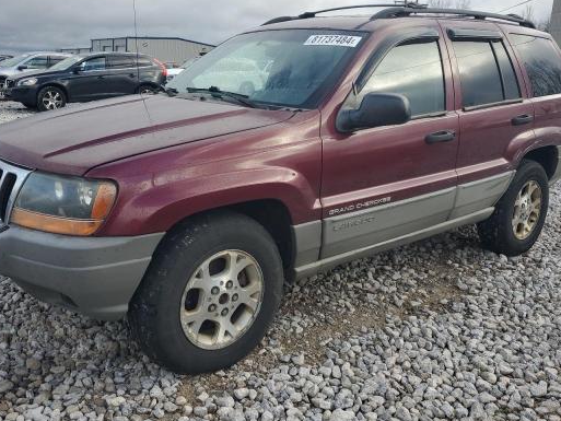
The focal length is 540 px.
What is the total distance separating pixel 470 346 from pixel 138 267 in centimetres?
203

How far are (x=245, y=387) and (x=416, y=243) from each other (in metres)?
2.54

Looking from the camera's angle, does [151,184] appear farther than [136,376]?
No

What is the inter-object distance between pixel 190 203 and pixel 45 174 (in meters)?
0.66

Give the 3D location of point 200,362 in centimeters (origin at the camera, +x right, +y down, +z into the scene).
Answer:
(-40, 76, 270)

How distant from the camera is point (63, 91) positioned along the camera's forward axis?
13.2 m

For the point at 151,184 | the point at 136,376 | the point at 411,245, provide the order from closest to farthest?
1. the point at 151,184
2. the point at 136,376
3. the point at 411,245

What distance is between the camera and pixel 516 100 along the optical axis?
4.15m

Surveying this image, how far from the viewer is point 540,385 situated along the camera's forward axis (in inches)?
114

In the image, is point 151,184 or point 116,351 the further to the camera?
point 116,351

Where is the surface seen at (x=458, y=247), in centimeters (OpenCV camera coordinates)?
(155, 32, 474)

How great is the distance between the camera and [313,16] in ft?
13.5

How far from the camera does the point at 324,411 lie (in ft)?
8.48

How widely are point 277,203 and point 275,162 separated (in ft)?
0.81

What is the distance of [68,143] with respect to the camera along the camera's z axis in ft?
8.33

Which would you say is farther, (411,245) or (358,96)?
(411,245)

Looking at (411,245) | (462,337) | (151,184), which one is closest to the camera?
(151,184)

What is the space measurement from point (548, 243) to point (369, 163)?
9.30 ft

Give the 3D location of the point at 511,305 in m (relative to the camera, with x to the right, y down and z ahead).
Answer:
(1.59, 0.66, 3.77)

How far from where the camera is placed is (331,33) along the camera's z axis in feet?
11.1

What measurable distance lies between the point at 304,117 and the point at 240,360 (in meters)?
1.35

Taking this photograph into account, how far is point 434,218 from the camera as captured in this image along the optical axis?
369 centimetres

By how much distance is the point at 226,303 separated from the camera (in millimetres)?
2745
